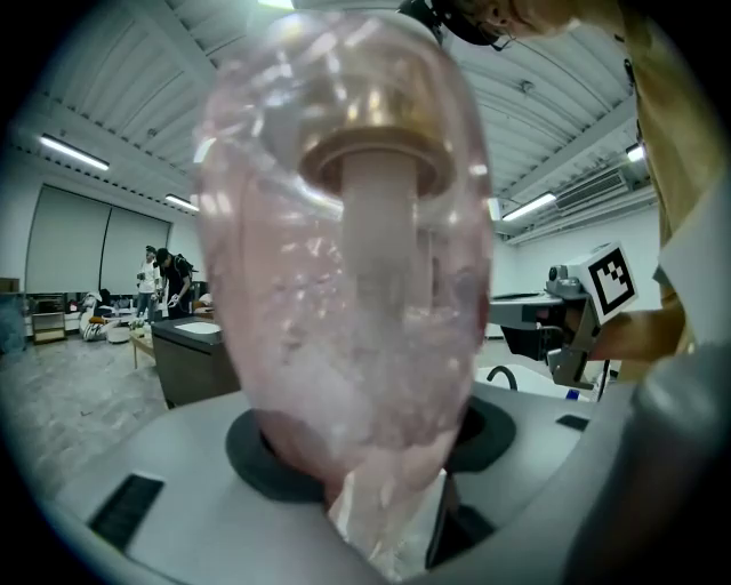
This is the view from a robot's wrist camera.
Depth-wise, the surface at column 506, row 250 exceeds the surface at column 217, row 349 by 2.80 metres.
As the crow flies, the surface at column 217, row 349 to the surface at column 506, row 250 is 5.32 metres.
